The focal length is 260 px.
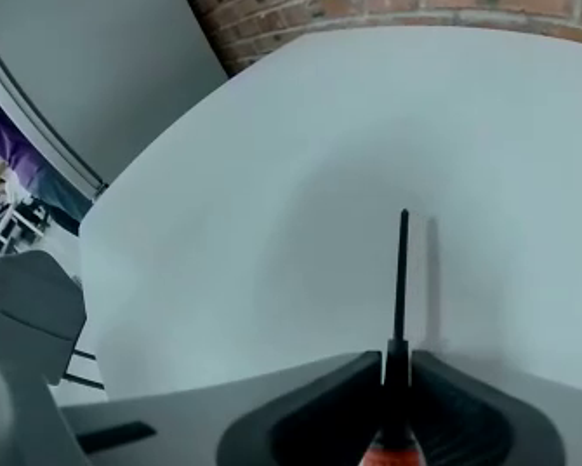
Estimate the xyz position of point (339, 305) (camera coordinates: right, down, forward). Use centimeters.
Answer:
(2.4, 3.8, 13.6)

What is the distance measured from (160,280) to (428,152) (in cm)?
23.9

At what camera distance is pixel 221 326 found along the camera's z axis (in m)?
0.169

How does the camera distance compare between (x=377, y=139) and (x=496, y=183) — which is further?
(x=377, y=139)

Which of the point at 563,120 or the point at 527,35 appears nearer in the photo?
the point at 563,120

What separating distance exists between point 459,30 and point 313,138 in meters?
0.316

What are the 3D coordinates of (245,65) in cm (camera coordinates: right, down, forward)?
(-18.7, -55.8, 84.1)

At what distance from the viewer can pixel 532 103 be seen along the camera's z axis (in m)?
0.141

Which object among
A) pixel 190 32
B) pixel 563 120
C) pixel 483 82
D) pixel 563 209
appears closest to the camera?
pixel 563 209

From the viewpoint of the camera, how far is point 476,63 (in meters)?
0.207

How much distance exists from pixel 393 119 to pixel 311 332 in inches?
7.36

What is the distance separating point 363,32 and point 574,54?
367 mm

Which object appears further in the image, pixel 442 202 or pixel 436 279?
pixel 442 202

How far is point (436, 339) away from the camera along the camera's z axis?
10.0 centimetres

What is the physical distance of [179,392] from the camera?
15.4cm

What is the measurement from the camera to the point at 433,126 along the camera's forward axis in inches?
7.05

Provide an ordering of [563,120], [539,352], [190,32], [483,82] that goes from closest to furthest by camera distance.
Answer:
[539,352] < [563,120] < [483,82] < [190,32]

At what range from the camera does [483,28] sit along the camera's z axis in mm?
256

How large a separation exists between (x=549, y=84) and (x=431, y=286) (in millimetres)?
243

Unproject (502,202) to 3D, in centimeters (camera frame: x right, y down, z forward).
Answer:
(11.9, -1.7, 11.5)

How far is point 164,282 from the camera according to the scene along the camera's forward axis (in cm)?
22.6

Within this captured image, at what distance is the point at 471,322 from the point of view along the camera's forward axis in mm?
95

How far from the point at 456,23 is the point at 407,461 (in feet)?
1.719
